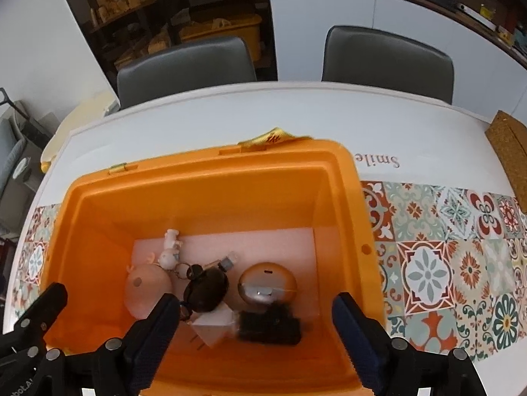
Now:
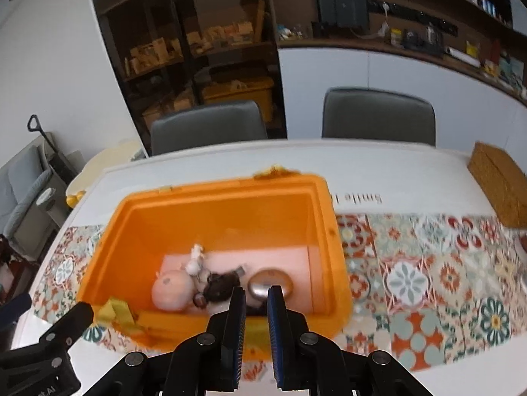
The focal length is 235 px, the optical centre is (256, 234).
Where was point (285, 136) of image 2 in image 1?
[275, 77]
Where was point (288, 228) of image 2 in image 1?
[290, 209]
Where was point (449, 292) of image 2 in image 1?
[469, 287]
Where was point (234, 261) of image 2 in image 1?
[220, 247]
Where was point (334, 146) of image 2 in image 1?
[338, 93]
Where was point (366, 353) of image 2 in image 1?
hidden
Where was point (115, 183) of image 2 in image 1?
[81, 148]
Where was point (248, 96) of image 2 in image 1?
[232, 33]
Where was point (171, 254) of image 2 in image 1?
[143, 238]
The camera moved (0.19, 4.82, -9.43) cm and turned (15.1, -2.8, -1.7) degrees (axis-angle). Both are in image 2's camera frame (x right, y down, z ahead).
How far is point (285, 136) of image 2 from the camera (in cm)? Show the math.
Match in image 1: (275, 77)
Lens distortion: too large to triangulate
Depth: about 107.9 cm
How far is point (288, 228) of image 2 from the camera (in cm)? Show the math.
Match in image 1: (290, 209)
Lens distortion: small
With the camera's turn undone = (290, 209) rotated by (-15.1, 2.8, 1.7) degrees = (302, 273)
Shift in y = 273 - 228 = 45 px
Pixels from centre = 273 - 234 = 39 px
Depth = (focal length * move down - pixels from centre * move ahead) / shift = (235 * 4.82 - 39 * (-9.43)) / 45 = (1132.7 - (-367.77)) / 45 = 1500.47 / 45 = 33.3 cm
